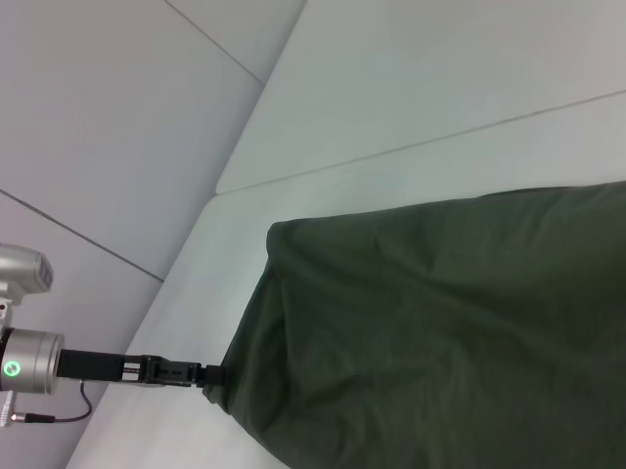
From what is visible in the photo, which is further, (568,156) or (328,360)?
(328,360)

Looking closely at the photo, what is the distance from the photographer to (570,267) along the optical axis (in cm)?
36.5

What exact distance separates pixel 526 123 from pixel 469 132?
6.0 centimetres

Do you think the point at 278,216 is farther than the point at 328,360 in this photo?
Yes

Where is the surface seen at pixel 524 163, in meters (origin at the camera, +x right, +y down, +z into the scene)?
(0.159, -0.057, 0.461)

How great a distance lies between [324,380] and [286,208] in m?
0.292

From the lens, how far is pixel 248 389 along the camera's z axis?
0.529m

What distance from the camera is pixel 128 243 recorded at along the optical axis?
91.4 cm

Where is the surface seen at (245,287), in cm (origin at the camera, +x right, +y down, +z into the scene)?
(-8.8, 6.1, 70.9)

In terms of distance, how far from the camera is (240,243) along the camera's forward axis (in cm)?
78.6

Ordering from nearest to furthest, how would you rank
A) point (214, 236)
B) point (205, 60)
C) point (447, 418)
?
point (447, 418), point (214, 236), point (205, 60)

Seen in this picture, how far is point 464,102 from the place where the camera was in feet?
1.849

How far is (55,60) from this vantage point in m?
0.848

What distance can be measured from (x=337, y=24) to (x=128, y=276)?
50.6 cm

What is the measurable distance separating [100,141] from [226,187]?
0.196 m

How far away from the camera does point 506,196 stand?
0.407 m

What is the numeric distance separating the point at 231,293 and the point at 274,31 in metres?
0.547

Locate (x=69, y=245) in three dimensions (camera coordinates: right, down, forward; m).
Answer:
(-0.361, 0.013, 0.864)

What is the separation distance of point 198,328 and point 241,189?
0.232 metres

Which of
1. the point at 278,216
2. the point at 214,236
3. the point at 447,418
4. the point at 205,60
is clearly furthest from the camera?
the point at 205,60

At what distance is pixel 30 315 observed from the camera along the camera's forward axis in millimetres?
830

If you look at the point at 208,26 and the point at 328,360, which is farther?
the point at 208,26

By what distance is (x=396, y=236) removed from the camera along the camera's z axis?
476 millimetres
